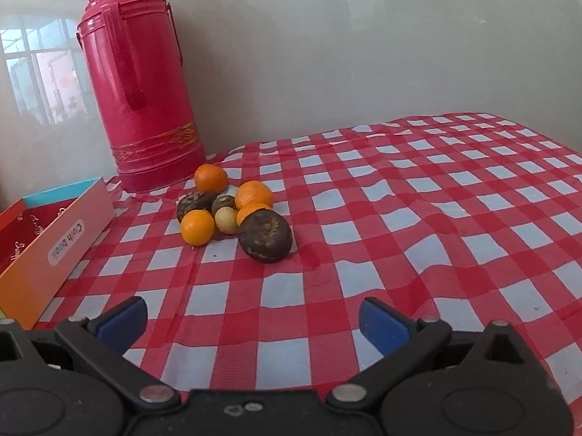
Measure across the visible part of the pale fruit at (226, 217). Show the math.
Actual size ≈ 2.5 cm
Edge pixels: (226, 207), (226, 234)
Size in the image = 234 − 207 = 27 px
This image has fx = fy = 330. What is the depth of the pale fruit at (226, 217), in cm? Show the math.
Depth = focal length × actual size / size in the image = 330 × 2.5 / 27 = 30.6 cm
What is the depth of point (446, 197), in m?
0.28
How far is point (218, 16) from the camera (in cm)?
48.5
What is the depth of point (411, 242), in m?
0.23
